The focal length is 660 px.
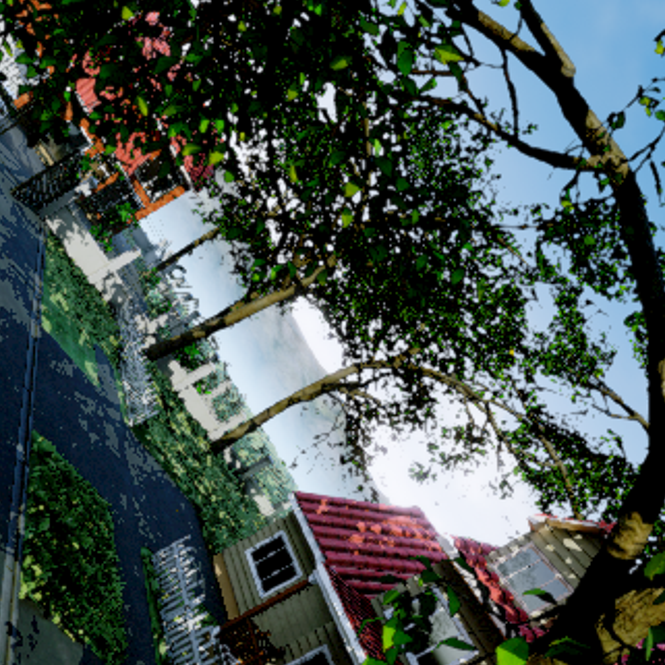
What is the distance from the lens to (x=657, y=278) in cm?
831

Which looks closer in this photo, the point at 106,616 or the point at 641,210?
the point at 641,210

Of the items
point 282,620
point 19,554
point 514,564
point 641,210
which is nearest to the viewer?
point 641,210

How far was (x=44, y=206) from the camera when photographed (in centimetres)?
2539

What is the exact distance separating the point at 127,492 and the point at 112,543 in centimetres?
328

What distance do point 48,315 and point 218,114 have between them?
50.5 ft

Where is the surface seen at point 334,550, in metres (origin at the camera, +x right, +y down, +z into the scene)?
(-0.05, 6.30, 18.79)

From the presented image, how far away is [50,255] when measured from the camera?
76.7 feet

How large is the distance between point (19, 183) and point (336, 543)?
59.7 ft

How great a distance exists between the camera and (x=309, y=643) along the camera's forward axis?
1579cm

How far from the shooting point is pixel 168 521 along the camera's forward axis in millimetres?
17912

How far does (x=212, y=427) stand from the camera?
32.3m

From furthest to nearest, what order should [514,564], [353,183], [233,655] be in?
[514,564] > [233,655] > [353,183]

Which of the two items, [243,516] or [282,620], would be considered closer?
[282,620]

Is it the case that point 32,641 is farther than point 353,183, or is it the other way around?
point 32,641

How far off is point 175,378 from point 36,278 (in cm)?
1155

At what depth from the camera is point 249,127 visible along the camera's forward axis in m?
4.62

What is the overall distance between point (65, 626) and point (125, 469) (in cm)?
765

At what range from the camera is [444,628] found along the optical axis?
15.0m

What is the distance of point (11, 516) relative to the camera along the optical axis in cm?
1002

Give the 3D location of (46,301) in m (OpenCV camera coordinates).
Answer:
(-8.79, -0.93, 19.28)

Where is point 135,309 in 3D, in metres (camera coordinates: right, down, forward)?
(-8.33, -0.90, 26.86)

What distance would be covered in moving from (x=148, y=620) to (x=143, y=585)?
101 cm
